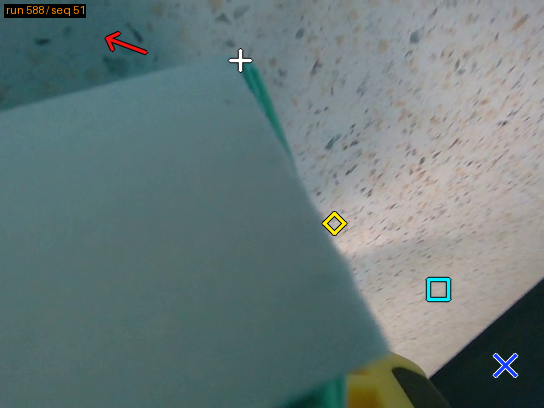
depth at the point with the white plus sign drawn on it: 7.4 cm
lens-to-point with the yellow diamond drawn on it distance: 13.0 cm
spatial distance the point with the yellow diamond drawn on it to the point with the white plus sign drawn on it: 7.5 cm
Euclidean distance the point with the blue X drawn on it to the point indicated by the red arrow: 53.3 cm
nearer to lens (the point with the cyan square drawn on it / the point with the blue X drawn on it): the point with the cyan square drawn on it
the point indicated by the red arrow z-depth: 6.2 cm
